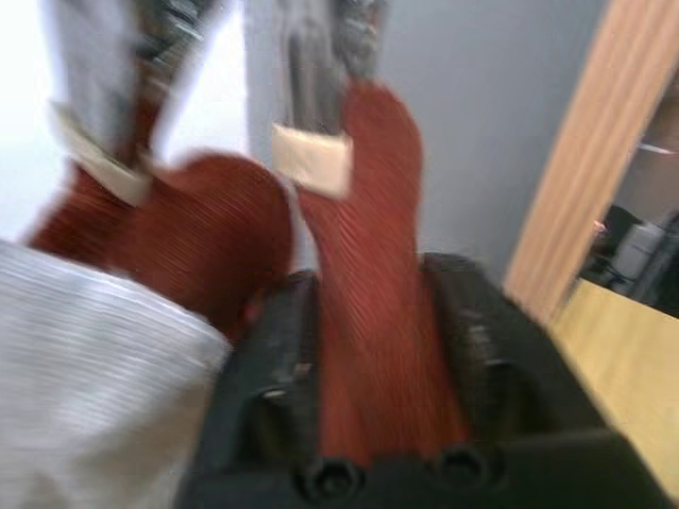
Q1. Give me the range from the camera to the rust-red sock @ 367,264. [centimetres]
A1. 7.9 centimetres

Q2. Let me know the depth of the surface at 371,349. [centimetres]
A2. 7.8 centimetres

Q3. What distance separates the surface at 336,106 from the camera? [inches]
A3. 3.1 inches

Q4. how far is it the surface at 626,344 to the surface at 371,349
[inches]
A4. 13.4 inches

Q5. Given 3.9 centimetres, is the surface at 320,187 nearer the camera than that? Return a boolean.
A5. false

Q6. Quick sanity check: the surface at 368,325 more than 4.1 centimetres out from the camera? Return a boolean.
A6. true

